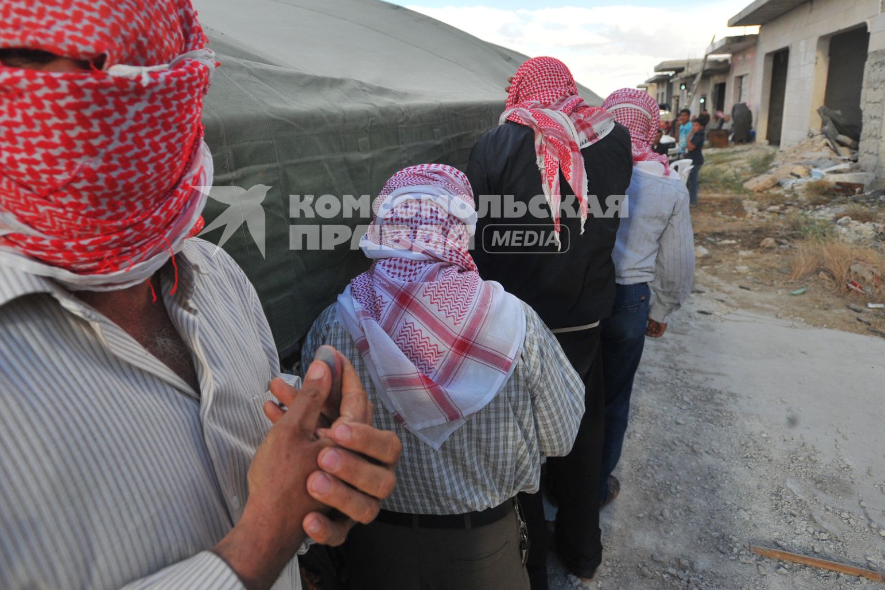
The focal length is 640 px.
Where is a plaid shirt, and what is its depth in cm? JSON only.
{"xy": [484, 434], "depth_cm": 136.8}
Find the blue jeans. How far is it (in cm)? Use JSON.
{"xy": [620, 368], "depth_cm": 222.3}
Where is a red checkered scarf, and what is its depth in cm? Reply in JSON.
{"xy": [430, 306], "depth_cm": 136.7}
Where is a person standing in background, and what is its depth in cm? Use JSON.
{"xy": [559, 277], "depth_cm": 191.7}
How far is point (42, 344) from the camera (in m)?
0.828
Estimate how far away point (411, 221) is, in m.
1.521
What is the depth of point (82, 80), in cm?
79.8
